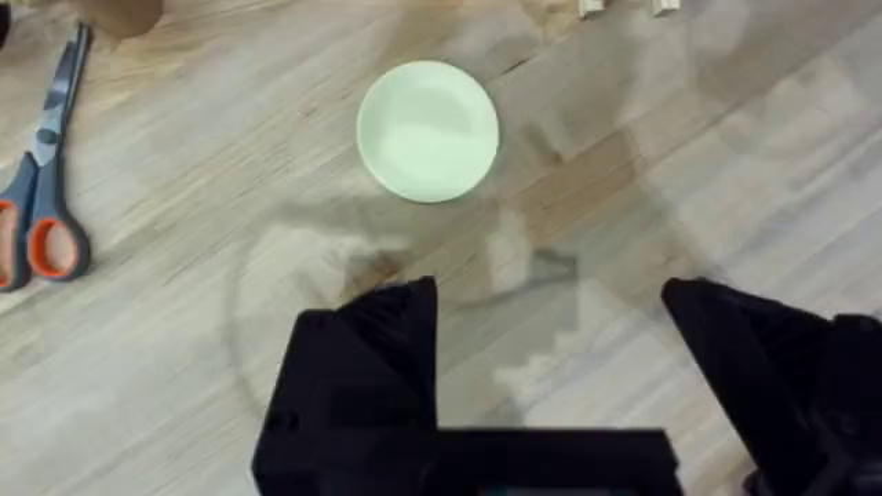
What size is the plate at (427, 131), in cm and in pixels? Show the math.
Real size ≈ 11.6 cm
Edge pixels: (356, 132), (499, 132)
Apparent size = 499 − 356 = 143 px
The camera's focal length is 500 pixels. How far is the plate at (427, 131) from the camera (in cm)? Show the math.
Distance = focal length × real size ÷ apparent size = 500 × 11.6 ÷ 143 = 40.6 cm
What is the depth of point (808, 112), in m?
0.45
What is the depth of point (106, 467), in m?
0.38
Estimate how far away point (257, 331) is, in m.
0.40
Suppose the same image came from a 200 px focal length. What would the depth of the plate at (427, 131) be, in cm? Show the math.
Distance = focal length × real size ÷ apparent size = 200 × 11.6 ÷ 143 = 16.2 cm
